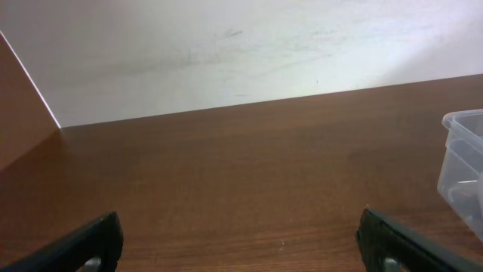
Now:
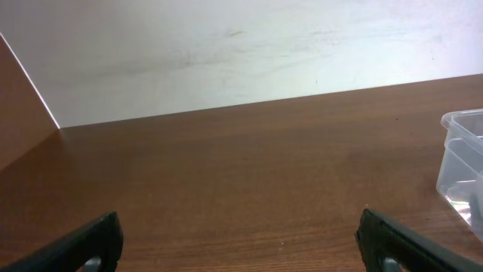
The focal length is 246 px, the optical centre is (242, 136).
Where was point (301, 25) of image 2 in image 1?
[302, 25]
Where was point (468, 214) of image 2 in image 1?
[469, 215]
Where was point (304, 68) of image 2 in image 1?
[305, 68]
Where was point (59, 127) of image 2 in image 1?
[60, 126]
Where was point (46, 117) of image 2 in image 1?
[46, 116]
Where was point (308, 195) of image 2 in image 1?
[309, 195]
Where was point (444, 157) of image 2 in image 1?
[446, 157]
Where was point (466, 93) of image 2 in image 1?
[467, 93]
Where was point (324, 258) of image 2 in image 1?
[325, 258]
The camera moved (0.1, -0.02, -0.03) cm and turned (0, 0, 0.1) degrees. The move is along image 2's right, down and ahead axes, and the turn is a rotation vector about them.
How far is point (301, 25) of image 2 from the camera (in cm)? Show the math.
Same point in image 1: (302, 25)
Lens distortion: small
Corrected for the turn = (302, 25) rotated by (0, 0, -0.1) degrees = (302, 25)
Parallax in x = 302 − 301 = 1 px, too small to triangulate
Depth ≈ 54.1 cm
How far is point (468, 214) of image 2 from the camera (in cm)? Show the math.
Same point in image 1: (469, 215)
Lens distortion: small
Corrected for the turn = (469, 215) rotated by (0, 0, -0.1) degrees = (469, 215)
Parallax in x = 469 − 468 = 1 px, too small to triangulate
Depth ≈ 25.8 cm
